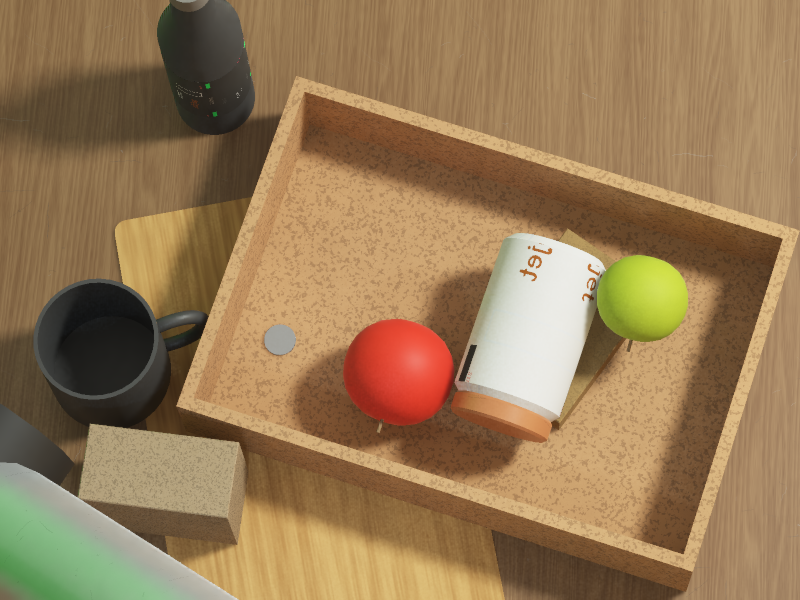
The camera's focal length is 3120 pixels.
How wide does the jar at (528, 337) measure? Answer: About 8 cm.
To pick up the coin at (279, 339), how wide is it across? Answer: About 2 cm.
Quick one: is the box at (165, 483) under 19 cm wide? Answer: Yes.
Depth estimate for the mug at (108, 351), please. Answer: About 229 cm.
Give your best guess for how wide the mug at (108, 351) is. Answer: About 11 cm.
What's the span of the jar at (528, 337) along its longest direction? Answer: About 14 cm.
